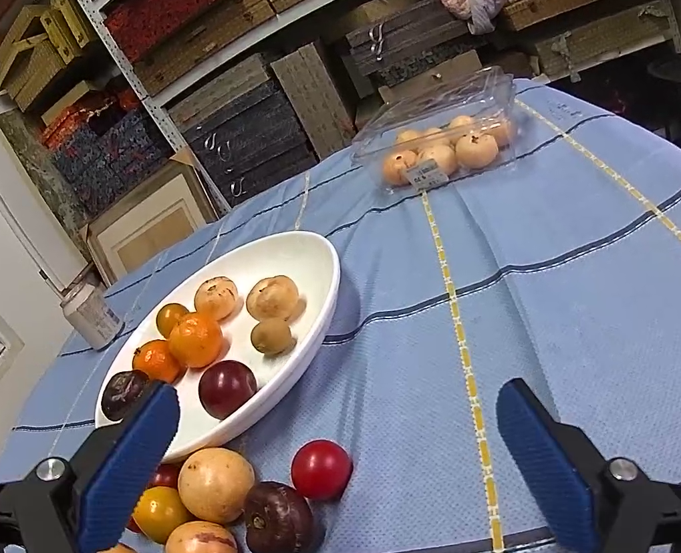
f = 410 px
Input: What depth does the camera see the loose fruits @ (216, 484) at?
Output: approximately 19.4cm
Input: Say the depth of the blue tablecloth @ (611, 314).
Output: approximately 18.5cm
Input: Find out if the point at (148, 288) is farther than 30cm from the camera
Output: yes
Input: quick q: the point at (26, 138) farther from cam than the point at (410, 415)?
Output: yes
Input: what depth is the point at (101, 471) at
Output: approximately 6.9cm
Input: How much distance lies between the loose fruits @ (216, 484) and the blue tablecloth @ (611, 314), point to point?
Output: approximately 23.0cm
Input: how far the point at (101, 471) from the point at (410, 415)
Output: approximately 17.0cm
